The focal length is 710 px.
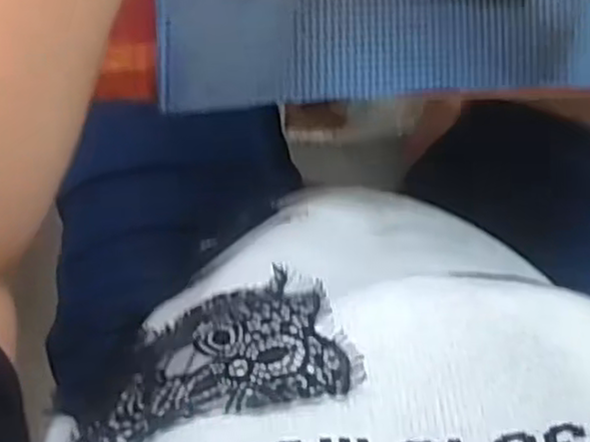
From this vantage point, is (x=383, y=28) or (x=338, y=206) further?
(x=338, y=206)

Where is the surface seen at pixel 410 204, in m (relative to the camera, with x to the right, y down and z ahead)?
(0.077, -0.012, 0.468)

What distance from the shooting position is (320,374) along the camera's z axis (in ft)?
0.791

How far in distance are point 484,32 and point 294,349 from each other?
0.215 m

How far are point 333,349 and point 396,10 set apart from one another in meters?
0.197

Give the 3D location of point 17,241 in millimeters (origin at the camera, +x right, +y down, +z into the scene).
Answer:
(-113, 8, 293)

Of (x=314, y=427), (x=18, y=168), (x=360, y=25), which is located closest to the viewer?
(x=314, y=427)

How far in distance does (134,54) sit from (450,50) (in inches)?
6.59

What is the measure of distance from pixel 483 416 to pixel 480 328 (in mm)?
33

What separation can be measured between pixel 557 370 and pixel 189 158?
335mm

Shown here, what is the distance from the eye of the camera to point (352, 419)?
236 mm

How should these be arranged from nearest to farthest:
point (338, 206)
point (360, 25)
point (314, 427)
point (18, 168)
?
point (314, 427) → point (18, 168) → point (360, 25) → point (338, 206)

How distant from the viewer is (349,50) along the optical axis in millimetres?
367

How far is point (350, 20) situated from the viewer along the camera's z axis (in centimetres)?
36.3

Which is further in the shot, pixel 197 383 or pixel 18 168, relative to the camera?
pixel 18 168

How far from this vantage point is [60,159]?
0.964 ft

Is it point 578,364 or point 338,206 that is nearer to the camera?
point 578,364

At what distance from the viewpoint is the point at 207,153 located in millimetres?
511

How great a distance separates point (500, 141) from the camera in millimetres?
587

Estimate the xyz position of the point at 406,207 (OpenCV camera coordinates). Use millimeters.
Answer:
(74, -9, 463)

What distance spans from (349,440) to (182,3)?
9.19 inches

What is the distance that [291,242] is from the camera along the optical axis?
14.84 inches

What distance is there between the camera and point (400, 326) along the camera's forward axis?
0.267 metres
